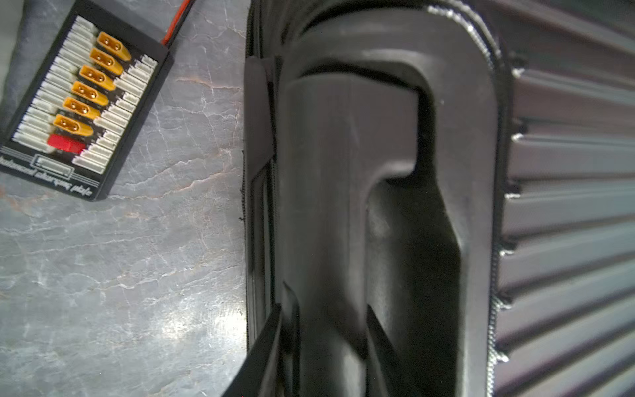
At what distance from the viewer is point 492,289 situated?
0.08 meters

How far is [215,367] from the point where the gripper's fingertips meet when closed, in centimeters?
23.9

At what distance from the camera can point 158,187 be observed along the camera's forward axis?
21.9 cm

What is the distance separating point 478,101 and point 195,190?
0.794 feet

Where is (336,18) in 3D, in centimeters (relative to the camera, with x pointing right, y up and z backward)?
(0.5, 4.7, -6.4)

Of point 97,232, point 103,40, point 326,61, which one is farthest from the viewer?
point 97,232

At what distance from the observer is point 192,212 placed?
0.761 ft

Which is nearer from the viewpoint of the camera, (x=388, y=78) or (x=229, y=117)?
(x=388, y=78)

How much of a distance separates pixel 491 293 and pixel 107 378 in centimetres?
33.2

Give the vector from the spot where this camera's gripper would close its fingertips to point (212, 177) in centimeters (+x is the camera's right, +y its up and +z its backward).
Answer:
(-11.4, 6.7, -14.1)

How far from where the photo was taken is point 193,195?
23.1 centimetres

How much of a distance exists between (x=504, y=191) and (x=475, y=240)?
0.066 ft

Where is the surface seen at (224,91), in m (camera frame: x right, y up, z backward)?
(-0.100, 0.101, -0.232)

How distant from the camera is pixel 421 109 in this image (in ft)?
0.23

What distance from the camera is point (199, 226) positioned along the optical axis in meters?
0.24

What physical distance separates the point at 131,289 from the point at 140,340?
0.169ft

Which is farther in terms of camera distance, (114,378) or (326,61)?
(114,378)

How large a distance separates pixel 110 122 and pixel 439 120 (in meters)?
0.25

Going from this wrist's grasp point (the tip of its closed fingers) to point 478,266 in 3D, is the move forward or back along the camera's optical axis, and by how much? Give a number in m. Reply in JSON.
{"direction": "back", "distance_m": 0.020}

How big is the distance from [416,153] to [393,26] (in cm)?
3.4

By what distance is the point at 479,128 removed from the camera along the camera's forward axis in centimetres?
7.1

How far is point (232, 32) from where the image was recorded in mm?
230

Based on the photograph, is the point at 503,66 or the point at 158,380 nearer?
the point at 503,66

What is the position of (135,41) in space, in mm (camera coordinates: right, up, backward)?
(-157, 122, -189)

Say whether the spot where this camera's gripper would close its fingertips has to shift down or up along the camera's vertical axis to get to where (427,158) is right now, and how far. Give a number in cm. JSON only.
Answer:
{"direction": "up", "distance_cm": 6.1}

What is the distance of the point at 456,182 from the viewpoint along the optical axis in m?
0.07

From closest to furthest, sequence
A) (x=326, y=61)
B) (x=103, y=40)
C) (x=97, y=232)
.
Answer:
(x=326, y=61) < (x=103, y=40) < (x=97, y=232)
